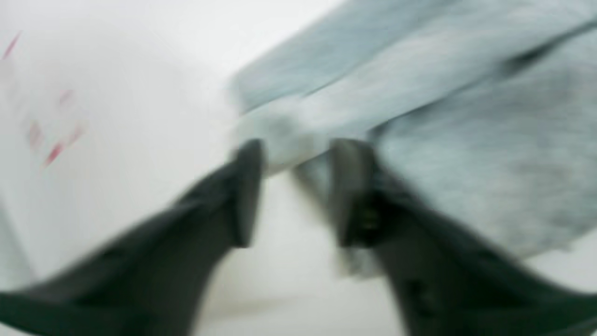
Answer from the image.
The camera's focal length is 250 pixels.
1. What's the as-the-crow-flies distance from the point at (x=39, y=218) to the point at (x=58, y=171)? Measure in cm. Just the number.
7.7
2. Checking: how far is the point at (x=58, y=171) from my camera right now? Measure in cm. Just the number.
27.0
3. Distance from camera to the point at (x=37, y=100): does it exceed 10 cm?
yes
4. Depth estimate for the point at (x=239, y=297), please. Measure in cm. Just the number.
22.7
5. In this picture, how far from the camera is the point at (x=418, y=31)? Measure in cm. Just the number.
15.0
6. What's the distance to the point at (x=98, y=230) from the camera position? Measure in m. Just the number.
0.267
